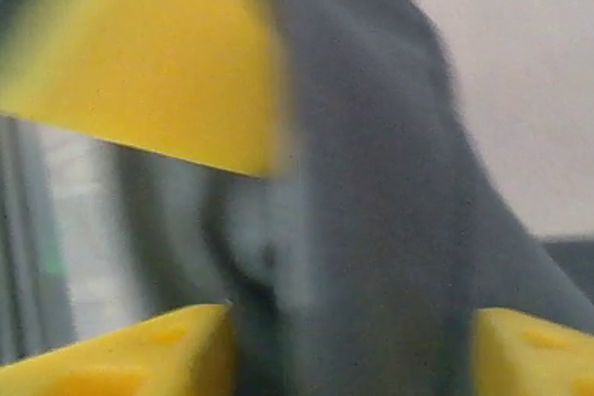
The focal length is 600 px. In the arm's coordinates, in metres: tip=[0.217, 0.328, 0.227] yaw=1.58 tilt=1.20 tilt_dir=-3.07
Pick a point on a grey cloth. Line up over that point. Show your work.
Grey cloth: pixel (355, 265)
Spot straight below the gripper: (353, 335)
Offset right in the picture ~ 0.003 m
Offset up in the picture ~ 0.003 m
Picture right, in the arm's axes = (cos(yaw), sin(yaw)) = (cos(1.58), sin(1.58)) = (-0.009, 1.000)
Picture up, in the arm's axes = (-sin(yaw), cos(yaw)) = (-1.000, -0.009)
Move = offset right * picture right + offset up * picture up = 0.003 * (-0.009, 1.000) + 0.003 * (-1.000, -0.009) = (-0.003, 0.003) m
Target = tip + move = (0.217, 0.328) + (-0.003, 0.003) = (0.214, 0.331) m
Length of the move = sqrt((-0.003)**2 + 0.003**2) = 0.004 m
Lined up before moving (within 0.02 m)? 0.004 < 0.02, so yes
